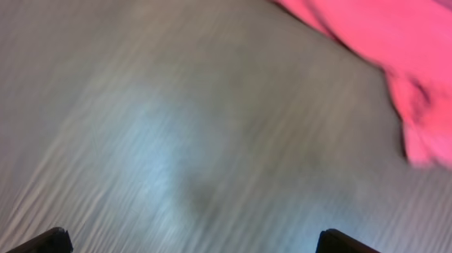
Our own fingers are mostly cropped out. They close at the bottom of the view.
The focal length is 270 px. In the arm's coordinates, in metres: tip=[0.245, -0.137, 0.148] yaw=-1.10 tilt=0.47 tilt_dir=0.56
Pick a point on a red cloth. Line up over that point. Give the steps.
Red cloth: at (400, 32)
Going straight down, the gripper lands at: (201, 188)
Offset right in the picture: about 0.186 m
Offset up in the picture: about 0.149 m
Picture right, in the arm's axes = (cos(yaw), sin(yaw)) = (cos(-1.10), sin(-1.10)) = (0.454, -0.891)
Picture up, in the arm's axes = (-sin(yaw), cos(yaw)) = (0.891, 0.454)
Move = offset right * picture right + offset up * picture up = 0.186 * (0.454, -0.891) + 0.149 * (0.891, 0.454) = (0.217, -0.098) m
New position = tip + move = (0.245, -0.137) + (0.217, -0.098) = (0.462, -0.235) m
Distance to move = sqrt(0.217^2 + (-0.098)^2) = 0.238 m
Lined up before moving (within 0.02 m)? 0.238 >= 0.02, so no
